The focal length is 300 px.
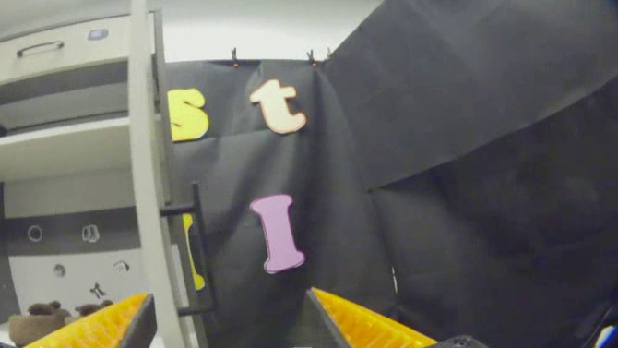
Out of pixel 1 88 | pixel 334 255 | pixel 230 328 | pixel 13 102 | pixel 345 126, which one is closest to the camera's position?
pixel 1 88

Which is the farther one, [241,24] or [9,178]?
[241,24]

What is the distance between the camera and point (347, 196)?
115.7 centimetres

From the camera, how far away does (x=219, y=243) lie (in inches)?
36.64

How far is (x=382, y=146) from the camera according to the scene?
3.706 feet

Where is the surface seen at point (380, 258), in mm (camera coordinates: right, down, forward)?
(307, 375, 1137)

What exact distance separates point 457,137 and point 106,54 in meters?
0.981

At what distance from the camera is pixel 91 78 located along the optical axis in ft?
1.528

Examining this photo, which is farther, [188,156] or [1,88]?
[188,156]

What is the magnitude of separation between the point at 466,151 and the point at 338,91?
667mm

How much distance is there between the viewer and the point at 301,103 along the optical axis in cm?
122.5

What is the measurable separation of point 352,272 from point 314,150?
1.846 ft

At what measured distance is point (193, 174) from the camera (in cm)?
97.2

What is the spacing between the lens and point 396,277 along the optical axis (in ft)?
3.698

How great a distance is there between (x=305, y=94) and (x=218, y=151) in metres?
0.494

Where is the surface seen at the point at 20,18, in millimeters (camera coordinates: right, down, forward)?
(-1715, -1212, 922)

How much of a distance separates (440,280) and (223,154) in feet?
3.242

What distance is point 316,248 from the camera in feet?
3.522

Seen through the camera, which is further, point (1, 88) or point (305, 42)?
point (305, 42)

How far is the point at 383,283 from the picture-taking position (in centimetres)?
111.7

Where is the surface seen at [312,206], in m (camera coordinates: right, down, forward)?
(0.015, 0.137, 1.113)

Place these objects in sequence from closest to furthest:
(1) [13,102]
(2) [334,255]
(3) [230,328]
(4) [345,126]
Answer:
(1) [13,102], (3) [230,328], (2) [334,255], (4) [345,126]

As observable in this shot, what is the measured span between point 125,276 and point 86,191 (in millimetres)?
258
